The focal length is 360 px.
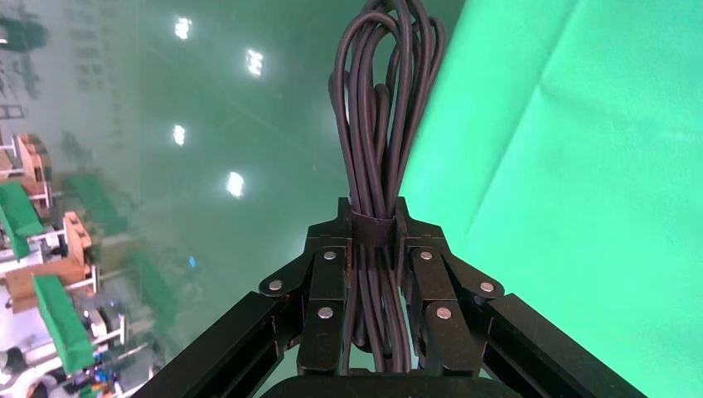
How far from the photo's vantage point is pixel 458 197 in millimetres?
464

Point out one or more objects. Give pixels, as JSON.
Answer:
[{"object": "data cable", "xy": [384, 116]}]

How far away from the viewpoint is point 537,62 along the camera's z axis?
1.241 ft

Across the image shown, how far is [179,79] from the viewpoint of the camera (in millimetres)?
813

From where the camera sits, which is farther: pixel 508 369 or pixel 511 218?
pixel 511 218

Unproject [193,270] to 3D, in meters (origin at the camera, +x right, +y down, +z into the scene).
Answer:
(-0.447, 0.189, 1.011)

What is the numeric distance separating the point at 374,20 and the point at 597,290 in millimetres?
404

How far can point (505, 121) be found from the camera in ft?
1.350

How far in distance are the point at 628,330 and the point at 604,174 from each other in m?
0.172

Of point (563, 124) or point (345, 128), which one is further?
point (563, 124)

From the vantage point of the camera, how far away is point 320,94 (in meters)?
0.566

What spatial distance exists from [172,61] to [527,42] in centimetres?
75.3

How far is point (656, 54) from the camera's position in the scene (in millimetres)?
323

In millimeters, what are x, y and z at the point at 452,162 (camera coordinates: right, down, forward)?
(127, -53, 459)

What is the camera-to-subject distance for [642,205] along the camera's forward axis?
355mm

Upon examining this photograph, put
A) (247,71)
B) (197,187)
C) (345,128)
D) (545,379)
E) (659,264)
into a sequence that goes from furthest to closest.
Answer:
(197,187) → (247,71) → (659,264) → (345,128) → (545,379)

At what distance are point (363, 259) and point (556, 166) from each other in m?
0.331

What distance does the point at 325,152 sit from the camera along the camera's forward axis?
1.936 ft
